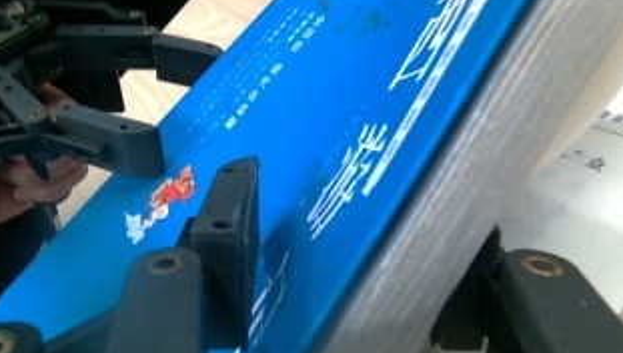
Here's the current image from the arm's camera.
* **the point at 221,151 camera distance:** 158 mm
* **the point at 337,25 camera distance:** 157 mm
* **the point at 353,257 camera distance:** 69 mm
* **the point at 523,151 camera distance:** 69 mm
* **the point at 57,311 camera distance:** 164 mm
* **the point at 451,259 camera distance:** 71 mm
